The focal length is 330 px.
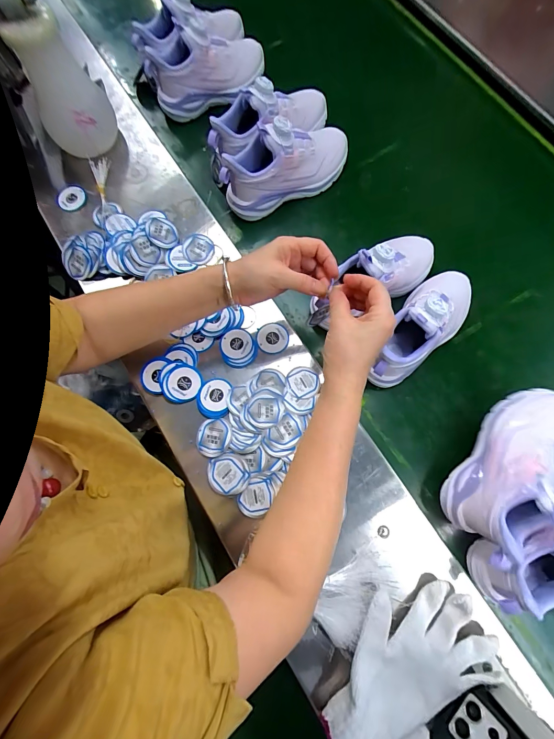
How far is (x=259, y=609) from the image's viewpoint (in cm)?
25.7

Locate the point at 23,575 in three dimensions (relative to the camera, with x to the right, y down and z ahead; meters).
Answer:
(-0.150, 0.122, 0.191)

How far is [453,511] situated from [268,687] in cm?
122.5

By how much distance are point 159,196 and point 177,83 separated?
0.616 ft

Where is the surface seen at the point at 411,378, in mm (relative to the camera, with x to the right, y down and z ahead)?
(199, 14, 484)

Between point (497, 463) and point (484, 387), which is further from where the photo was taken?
point (484, 387)

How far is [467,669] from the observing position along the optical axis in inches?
14.08

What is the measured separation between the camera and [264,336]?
1.570 ft

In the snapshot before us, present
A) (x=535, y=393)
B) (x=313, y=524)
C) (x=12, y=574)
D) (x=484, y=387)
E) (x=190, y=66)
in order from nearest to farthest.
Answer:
(x=12, y=574) < (x=313, y=524) < (x=535, y=393) < (x=484, y=387) < (x=190, y=66)

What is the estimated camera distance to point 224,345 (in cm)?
47.5

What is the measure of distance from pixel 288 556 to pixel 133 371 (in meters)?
0.33

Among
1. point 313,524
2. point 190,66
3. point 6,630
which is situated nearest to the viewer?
point 6,630

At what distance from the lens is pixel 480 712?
0.34 metres

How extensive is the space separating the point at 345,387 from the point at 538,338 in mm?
371

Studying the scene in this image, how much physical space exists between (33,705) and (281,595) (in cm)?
17.4

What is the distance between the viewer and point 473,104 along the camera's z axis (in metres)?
0.61

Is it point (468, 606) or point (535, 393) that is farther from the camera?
point (535, 393)

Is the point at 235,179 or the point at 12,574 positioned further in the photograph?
the point at 235,179

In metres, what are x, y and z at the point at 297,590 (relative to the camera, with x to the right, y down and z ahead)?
(0.017, 0.185, 0.269)

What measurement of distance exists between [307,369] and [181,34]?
540 millimetres

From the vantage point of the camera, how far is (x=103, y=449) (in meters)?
0.33

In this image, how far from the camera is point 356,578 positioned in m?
0.39

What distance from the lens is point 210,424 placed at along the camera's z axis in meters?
0.45
